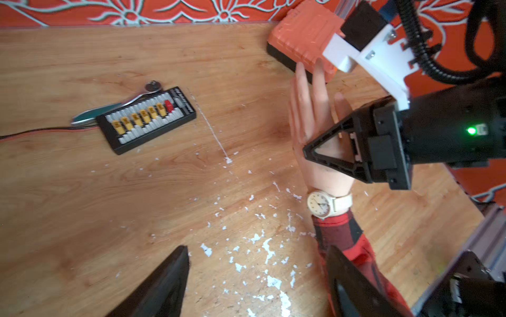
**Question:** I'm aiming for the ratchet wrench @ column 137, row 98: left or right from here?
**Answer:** left

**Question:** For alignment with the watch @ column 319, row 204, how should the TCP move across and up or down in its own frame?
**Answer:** 3.4 inches right / 3.1 inches down

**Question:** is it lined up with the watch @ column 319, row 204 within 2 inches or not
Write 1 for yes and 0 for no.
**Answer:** 0

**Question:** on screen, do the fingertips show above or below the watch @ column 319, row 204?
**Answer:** below

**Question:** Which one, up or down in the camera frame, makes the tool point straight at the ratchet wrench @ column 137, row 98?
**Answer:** up

